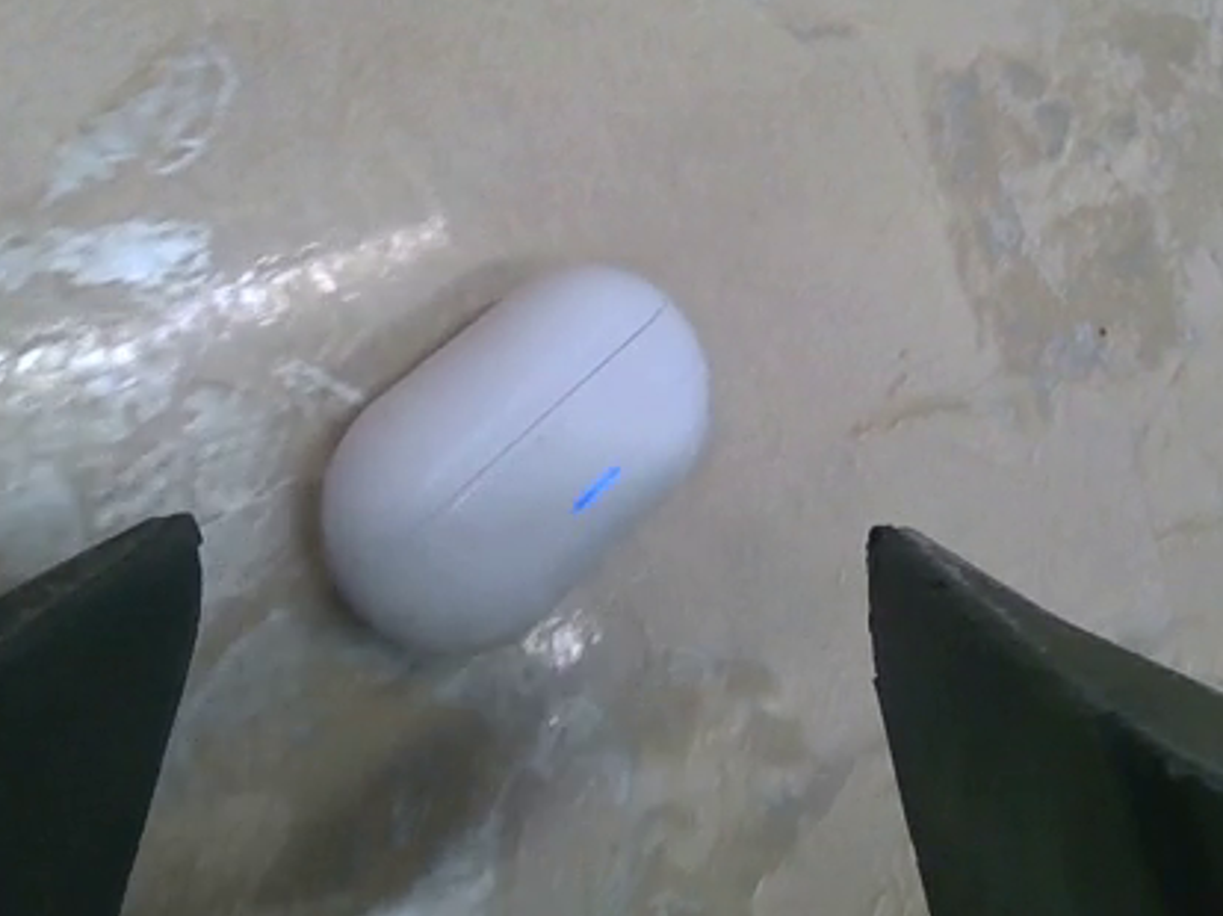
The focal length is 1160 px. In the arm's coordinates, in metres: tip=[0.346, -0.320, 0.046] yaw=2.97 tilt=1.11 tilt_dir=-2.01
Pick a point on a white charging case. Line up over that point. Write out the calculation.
White charging case: pixel (477, 489)
Where the gripper would land: (490, 551)
Offset right in the picture ≈ -0.003 m
Offset up in the picture ≈ 0.008 m
Picture right, in the arm's axes = (cos(yaw), sin(yaw)) = (cos(2.97), sin(2.97)) = (-0.985, 0.171)
Picture up, in the arm's axes = (-sin(yaw), cos(yaw)) = (-0.171, -0.985)
Move = offset right × picture right + offset up × picture up = -0.003 × (-0.985, 0.171) + 0.008 × (-0.171, -0.985) = (0.002, -0.008) m
New position = tip + move = (0.346, -0.320) + (0.002, -0.008) = (0.348, -0.328) m
Distance to move = √(0.002² + (-0.008)²) = 0.008 m
Lined up already (within 0.02 m)? 0.008 < 0.02, so yes
